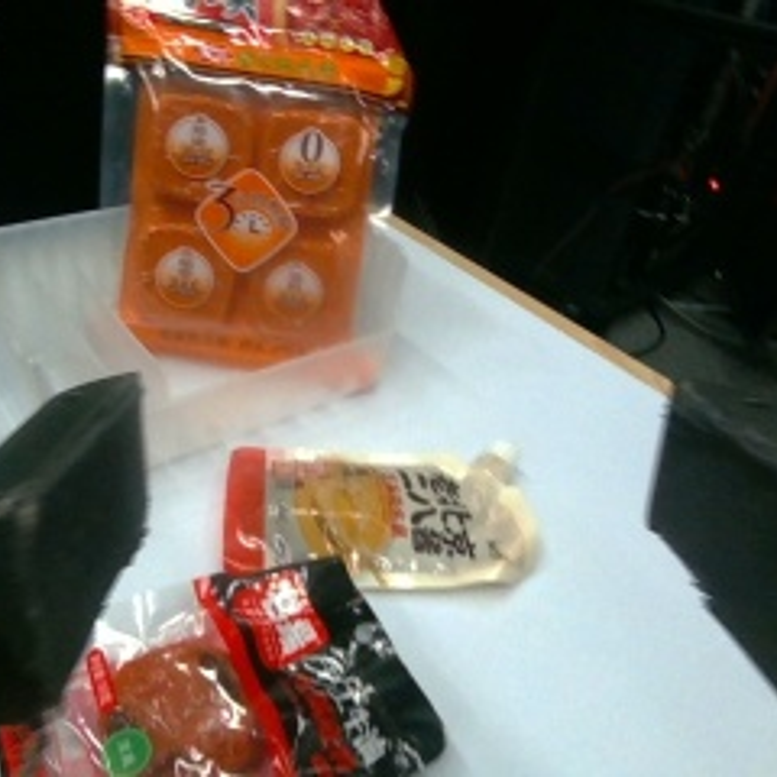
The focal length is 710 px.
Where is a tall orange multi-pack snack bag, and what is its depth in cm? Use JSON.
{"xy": [257, 85], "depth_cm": 41.6}
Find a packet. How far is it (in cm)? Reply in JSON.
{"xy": [422, 519], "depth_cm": 35.9}
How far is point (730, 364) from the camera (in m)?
1.771
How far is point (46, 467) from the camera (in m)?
0.073
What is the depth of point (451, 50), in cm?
152.4
